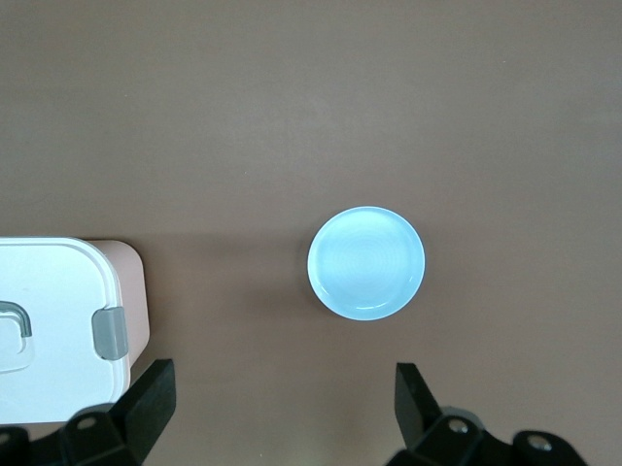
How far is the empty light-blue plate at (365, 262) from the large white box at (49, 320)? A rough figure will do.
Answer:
44 cm
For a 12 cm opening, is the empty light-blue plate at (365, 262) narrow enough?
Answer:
no
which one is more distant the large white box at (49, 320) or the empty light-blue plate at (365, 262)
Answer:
the empty light-blue plate
